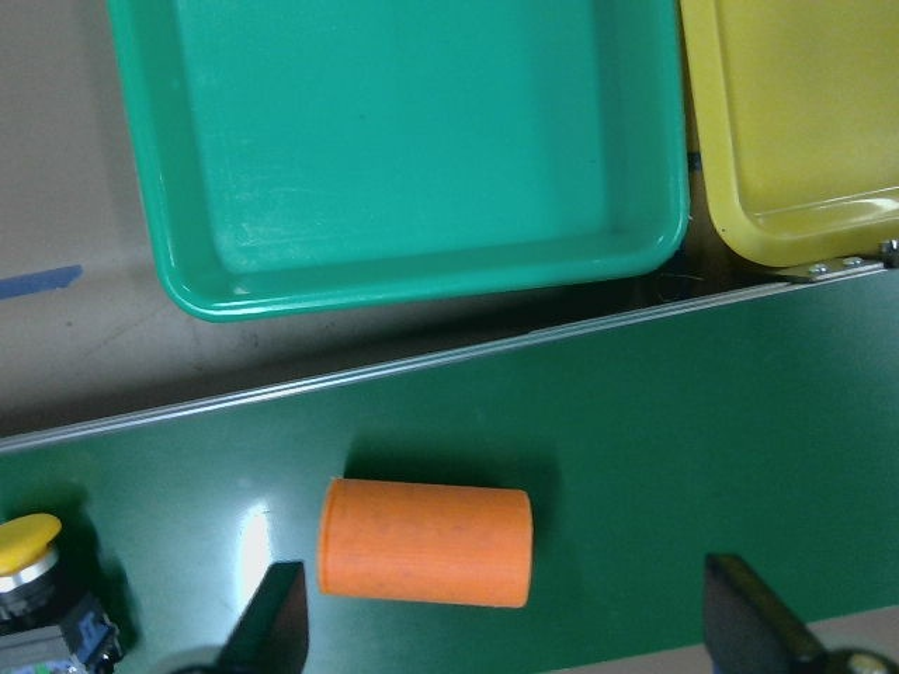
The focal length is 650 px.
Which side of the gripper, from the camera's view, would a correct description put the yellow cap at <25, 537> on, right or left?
Left.
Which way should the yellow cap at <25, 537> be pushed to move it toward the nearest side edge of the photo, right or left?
Left.
